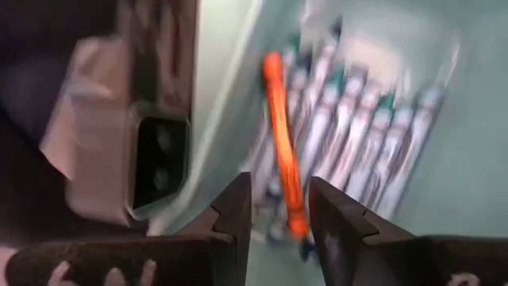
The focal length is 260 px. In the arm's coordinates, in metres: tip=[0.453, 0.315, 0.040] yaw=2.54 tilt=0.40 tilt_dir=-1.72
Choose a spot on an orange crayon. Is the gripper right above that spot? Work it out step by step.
Orange crayon: pixel (283, 176)
Going straight down, the gripper lands at: (281, 184)
Offset right in the picture ≈ 0.001 m
Offset up in the picture ≈ 0.004 m
Picture right, in the arm's axes = (cos(yaw), sin(yaw)) = (cos(2.54), sin(2.54)) = (-0.824, 0.566)
Picture up, in the arm's axes = (-sin(yaw), cos(yaw)) = (-0.566, -0.824)
Move = offset right × picture right + offset up × picture up = 0.001 × (-0.824, 0.566) + 0.004 × (-0.566, -0.824) = (-0.003, -0.003) m
New position = tip + move = (0.453, 0.315) + (-0.003, -0.003) = (0.450, 0.312) m
Distance to move = √((-0.003)² + (-0.003)²) = 0.004 m
Lined up (within 0.02 m)? 0.004 < 0.02, so yes
